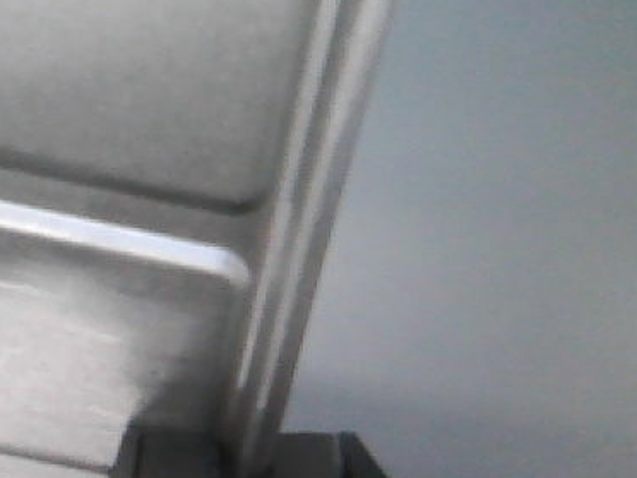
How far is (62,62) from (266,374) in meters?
0.047

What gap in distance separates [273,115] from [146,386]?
4.3 cm

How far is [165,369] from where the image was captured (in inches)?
4.67

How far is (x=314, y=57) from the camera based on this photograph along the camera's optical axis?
0.344 feet

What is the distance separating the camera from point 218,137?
10.8cm

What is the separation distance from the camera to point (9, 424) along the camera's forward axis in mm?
123

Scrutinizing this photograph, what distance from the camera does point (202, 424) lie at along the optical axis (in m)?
0.121

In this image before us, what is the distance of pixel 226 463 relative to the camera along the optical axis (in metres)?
0.106

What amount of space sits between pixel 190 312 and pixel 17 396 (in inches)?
1.20

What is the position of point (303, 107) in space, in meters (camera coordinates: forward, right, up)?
(0.106, -0.002, 0.016)

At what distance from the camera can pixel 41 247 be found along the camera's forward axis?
11.2 centimetres

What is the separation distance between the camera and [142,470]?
3.84 inches

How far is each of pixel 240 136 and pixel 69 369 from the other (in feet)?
0.138

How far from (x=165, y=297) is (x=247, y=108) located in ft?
0.093

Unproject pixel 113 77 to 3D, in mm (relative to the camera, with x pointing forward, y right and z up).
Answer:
(104, -25, 20)

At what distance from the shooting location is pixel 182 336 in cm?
11.7

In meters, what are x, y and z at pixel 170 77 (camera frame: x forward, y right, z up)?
(0.105, -0.018, 0.020)
